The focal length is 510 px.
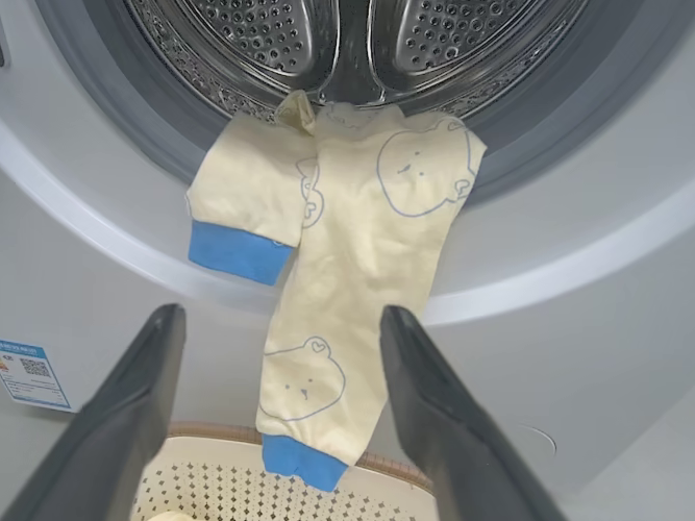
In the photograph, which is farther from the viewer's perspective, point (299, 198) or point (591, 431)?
point (591, 431)

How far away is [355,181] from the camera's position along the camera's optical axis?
1.016ft

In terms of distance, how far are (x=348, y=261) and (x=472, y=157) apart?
0.095 metres

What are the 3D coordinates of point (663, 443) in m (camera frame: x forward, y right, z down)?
(0.623, 0.352, 0.205)

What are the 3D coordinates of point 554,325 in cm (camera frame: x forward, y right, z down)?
(37.0, 13.9, 4.4)

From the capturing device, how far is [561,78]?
0.968ft

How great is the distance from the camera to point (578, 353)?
392 millimetres

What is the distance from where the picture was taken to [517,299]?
356mm

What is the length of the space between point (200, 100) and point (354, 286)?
0.164m

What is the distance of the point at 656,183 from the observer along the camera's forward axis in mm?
311

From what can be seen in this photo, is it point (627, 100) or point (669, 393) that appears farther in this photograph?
point (669, 393)

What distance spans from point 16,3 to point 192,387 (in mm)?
305

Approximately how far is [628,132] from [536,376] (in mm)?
195

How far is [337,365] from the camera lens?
359mm

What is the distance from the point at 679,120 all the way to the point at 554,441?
305 mm

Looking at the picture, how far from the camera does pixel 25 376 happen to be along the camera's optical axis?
420mm

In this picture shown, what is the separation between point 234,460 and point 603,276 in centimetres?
28.9

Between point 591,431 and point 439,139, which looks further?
point 591,431

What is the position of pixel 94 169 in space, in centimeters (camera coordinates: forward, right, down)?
(29.9, -15.5, -5.6)

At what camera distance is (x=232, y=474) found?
0.407m

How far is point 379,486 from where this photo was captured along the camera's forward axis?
0.408 m
